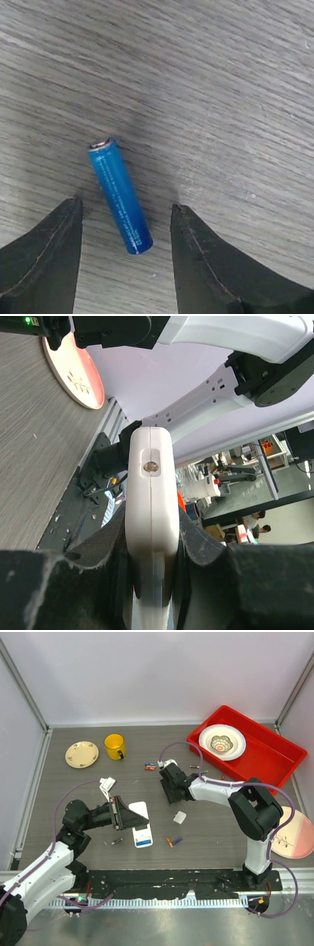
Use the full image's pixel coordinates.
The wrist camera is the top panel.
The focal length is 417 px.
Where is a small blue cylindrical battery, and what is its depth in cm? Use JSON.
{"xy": [119, 197], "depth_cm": 14.4}
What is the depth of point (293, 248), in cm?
16.5
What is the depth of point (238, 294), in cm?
7.0
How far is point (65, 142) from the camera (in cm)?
14.4
